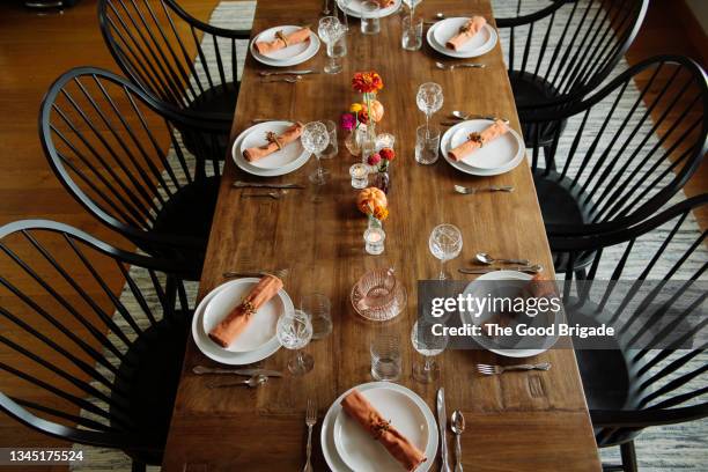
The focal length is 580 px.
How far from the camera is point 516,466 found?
3.84 feet

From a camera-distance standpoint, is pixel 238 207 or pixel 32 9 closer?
pixel 238 207

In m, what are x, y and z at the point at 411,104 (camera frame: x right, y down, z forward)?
(0.19, -0.44, 1.93)

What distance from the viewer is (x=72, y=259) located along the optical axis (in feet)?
8.70

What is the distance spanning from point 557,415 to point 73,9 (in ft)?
14.3

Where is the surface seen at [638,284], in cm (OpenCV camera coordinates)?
(80, 13, 163)

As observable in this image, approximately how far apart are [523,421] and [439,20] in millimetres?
1591

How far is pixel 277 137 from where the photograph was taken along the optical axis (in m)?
1.80

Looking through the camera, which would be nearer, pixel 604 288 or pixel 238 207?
pixel 238 207

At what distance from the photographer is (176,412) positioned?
4.16 feet

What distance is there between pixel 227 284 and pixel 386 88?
3.03ft

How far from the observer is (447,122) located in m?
1.86

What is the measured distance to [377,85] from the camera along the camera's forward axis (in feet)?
5.66

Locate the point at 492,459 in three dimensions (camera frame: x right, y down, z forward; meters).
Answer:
(0.28, 0.46, 1.18)

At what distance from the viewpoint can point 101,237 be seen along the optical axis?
271 centimetres

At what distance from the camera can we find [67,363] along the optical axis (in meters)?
2.29

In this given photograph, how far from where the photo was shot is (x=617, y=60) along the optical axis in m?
2.05

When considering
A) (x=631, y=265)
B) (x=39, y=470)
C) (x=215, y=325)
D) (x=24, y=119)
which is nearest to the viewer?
(x=215, y=325)

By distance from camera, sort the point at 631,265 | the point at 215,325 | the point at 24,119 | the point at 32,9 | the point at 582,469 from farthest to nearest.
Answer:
the point at 32,9 → the point at 24,119 → the point at 631,265 → the point at 215,325 → the point at 582,469

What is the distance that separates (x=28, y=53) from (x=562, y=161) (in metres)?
3.44

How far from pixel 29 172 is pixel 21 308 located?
945 millimetres

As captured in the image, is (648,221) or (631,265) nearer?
(648,221)

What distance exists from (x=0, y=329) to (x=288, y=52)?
1.64m
